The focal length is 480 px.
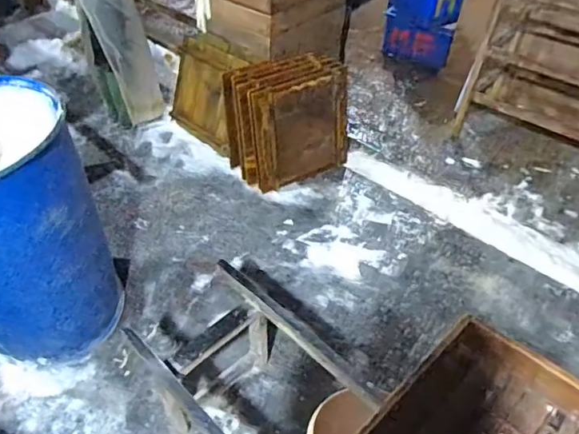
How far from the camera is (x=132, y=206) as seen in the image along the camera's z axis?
7.559ft

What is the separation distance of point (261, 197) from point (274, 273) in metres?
0.487

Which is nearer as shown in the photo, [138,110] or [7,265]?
[7,265]

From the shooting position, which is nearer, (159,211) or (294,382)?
(294,382)

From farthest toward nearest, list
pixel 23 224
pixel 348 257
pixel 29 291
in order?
1. pixel 348 257
2. pixel 29 291
3. pixel 23 224

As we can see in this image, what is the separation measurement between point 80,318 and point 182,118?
149.5 cm

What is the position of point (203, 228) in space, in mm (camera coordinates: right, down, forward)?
(-413, 54, 2262)

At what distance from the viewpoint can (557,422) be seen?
3.087 ft

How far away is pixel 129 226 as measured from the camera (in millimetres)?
2196

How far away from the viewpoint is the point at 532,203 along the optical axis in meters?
2.477

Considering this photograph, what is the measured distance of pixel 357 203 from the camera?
2.415m

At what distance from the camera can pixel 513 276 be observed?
7.008 ft

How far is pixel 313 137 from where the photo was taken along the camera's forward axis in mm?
2413

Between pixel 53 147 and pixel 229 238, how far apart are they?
1079mm

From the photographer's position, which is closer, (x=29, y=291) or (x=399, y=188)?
(x=29, y=291)

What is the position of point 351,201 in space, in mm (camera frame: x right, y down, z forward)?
(289, -75, 2434)

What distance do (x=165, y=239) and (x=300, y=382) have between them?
2.942ft

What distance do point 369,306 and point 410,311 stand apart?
16.4cm

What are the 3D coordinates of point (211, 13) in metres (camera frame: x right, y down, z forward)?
(-0.404, -1.035, 2.467)

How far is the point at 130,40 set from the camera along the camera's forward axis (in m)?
2.495

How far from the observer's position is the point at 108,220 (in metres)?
2.211

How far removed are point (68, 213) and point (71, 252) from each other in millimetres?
147

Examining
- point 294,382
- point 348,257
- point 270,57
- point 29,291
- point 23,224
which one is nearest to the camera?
point 23,224
